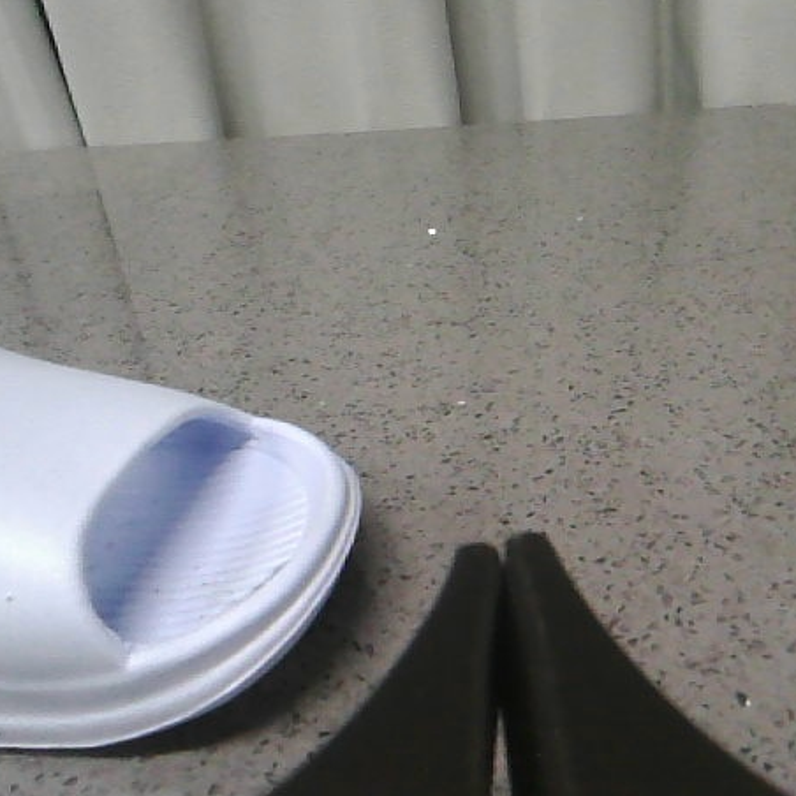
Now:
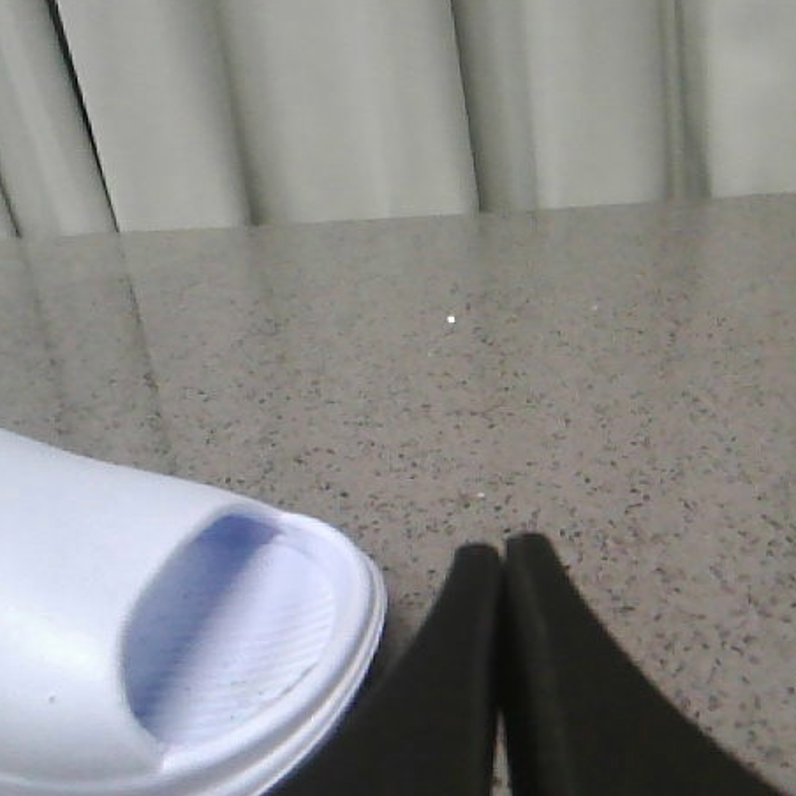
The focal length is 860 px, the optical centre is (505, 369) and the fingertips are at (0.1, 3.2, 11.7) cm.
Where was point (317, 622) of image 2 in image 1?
[290, 524]
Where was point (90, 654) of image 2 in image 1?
[48, 556]
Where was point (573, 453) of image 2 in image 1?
[556, 361]
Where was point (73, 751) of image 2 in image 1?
[33, 651]
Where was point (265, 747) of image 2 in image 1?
[233, 645]
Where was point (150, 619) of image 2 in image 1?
[116, 523]
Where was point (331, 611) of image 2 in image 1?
[304, 513]
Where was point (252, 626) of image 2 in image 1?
[223, 529]
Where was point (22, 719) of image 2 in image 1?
out of view
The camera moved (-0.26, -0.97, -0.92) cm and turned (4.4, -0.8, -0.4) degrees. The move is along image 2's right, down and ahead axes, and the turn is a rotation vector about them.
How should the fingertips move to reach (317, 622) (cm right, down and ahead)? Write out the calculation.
In image 1: (290, 524)
Lens distortion: small
Without the rotation = (290, 524) rotated by (-4.4, 0.8, 0.4) degrees = (298, 591)
Parallax in y = 591 - 622 = -31 px
Pixels from centre = 591 - 369 = 222 px
Depth = (focal length * move down - pixels from centre * move ahead) / parallax = (860 * (-0.97) - 222 * (-0.92)) / (-31) = (-834.2 - (-204.24)) / (-31) = -629.96 / (-31) = 20.3 cm
Right of the camera = (x - centre x) * depth / focal length = (317 - 505) * 20.3 / 860 = -4.4 cm
Down from the camera = (y - centre y) * depth / focal length = (622 - 369) * 20.3 / 860 = 6.0 cm
Offset = (right, down, depth) - fingertips = (-4.4, 6.0, 20.3) - (0.1, 3.2, 11.7) = (-4.5, 2.8, 8.6) cm
Would closing now pinch that exact spot? no
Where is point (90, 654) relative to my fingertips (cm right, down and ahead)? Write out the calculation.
In image 1: (48, 556)
Lens distortion: small
Without the rotation = (48, 556) rotated by (-4.4, 0.8, 0.4) degrees = (53, 622)
Parallax in x = 53 - 90 = -37 px
Pixels from centre = 53 - 505 = -452 px
Depth = (focal length * move right - pixels from centre * move ahead) / parallax = (860 * (-0.26) - (-452) * (-0.92)) / (-37) = (-223.6 - 415.84) / (-37) = -639.44 / (-37) = 17.3 cm
Right of the camera ~ -8.2 cm
Down from the camera ~ 5.7 cm
Offset = (right, down, depth) - fingertips = (-8.2, 5.7, 17.3) - (0.1, 3.2, 11.7) = (-8.3, 2.5, 5.6) cm
Would closing now pinch that exact spot? no
